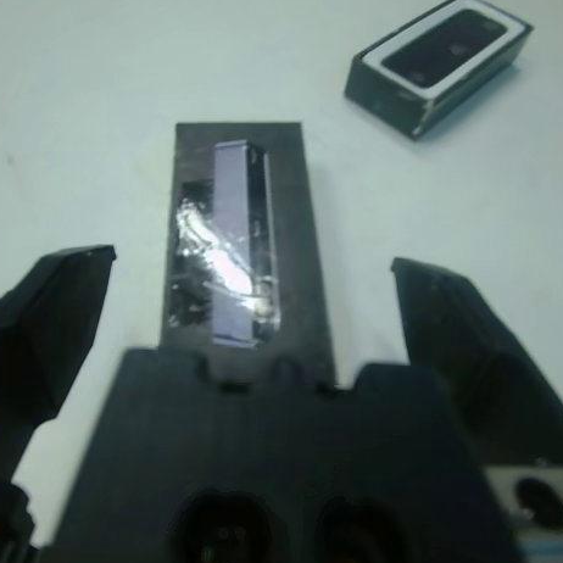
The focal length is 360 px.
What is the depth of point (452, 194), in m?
0.172
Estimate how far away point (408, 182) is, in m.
0.175
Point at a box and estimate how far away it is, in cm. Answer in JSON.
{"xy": [419, 71], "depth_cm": 17.8}
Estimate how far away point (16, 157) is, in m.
0.181
